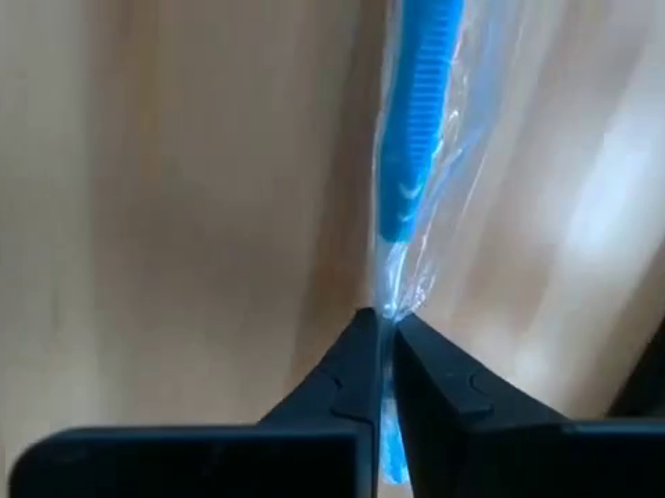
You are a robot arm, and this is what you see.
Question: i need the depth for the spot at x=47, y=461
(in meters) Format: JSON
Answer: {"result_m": 0.035}

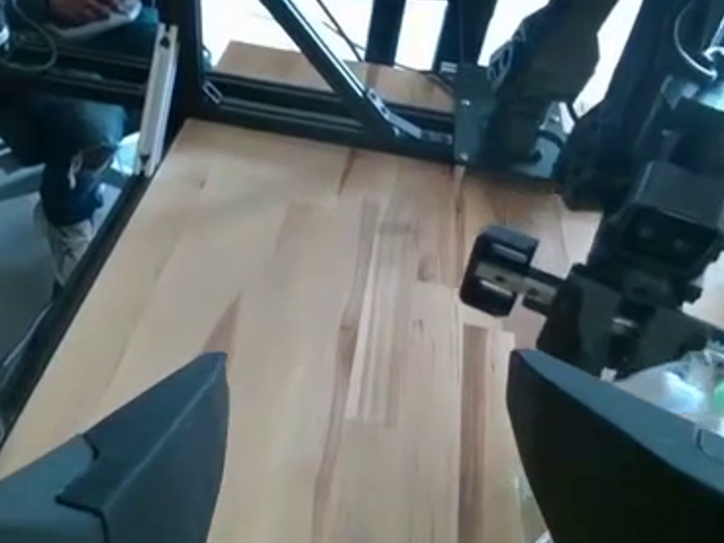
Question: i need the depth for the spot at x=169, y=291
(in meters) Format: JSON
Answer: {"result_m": 0.525}

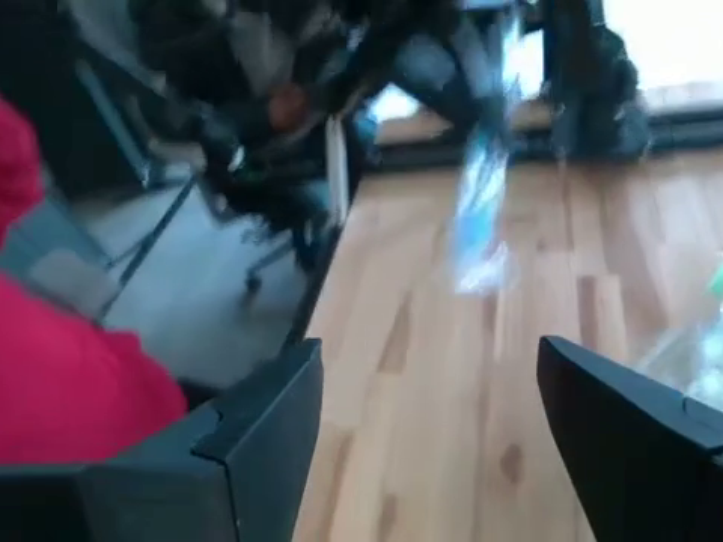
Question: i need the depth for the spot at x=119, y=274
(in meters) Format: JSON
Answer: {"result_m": 2.200}

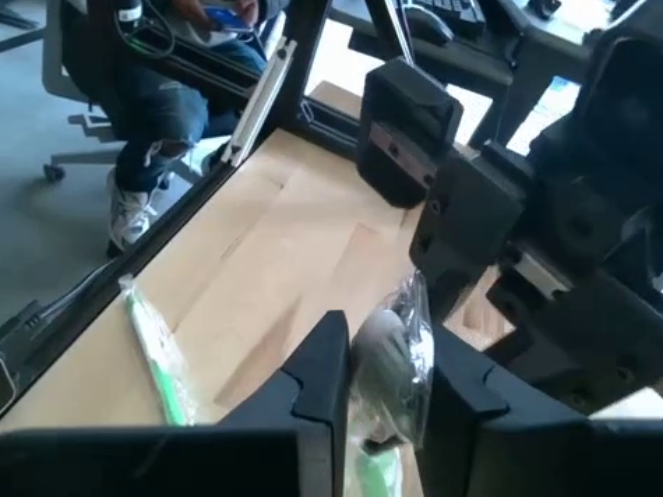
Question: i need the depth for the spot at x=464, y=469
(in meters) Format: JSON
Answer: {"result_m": 0.064}

